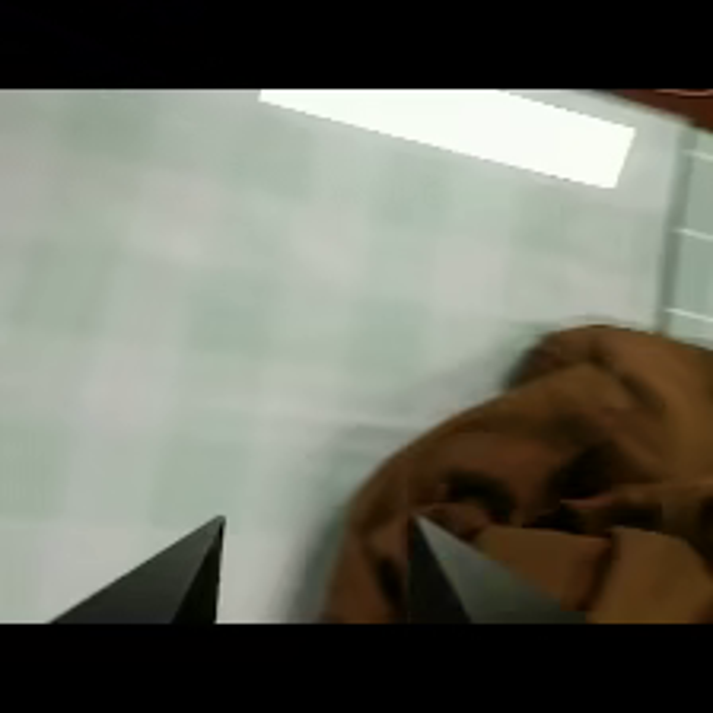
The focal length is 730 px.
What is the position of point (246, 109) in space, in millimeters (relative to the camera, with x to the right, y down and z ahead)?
(-33, -148, 378)

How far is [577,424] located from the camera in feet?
1.177

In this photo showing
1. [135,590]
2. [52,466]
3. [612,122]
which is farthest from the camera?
[612,122]

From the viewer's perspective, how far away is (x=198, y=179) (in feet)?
1.203

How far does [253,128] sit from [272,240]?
59mm

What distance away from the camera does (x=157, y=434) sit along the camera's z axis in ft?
1.140

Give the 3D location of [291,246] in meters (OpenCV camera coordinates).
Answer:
(-0.010, -0.078, 0.378)

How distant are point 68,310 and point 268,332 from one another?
97 millimetres

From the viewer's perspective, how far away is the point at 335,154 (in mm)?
391

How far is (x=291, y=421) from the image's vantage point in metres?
0.367

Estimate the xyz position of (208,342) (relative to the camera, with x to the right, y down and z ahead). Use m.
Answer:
(-0.050, -0.027, 0.360)

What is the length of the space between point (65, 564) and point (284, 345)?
147mm

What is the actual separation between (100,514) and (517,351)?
0.241m

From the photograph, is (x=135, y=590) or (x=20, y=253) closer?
(x=135, y=590)

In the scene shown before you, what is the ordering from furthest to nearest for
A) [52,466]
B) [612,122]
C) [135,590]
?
[612,122], [52,466], [135,590]

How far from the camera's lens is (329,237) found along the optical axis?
385 mm

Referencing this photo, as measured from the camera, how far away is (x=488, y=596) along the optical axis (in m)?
0.142

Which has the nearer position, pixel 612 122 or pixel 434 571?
pixel 434 571

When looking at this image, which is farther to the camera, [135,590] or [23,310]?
[23,310]

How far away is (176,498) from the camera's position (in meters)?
0.347

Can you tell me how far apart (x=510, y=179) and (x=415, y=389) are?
143 millimetres

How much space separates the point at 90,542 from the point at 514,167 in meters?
0.314

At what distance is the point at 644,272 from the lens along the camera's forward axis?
0.450 metres
